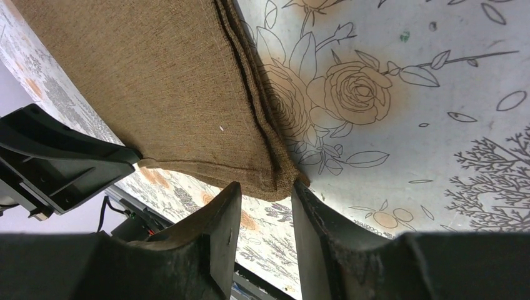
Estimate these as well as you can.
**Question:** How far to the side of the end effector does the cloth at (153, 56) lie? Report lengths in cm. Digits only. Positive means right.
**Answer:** -7.1

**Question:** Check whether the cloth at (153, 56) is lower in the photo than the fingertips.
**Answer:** no

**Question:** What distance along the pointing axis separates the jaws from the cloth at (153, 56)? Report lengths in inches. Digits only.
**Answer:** 2.8

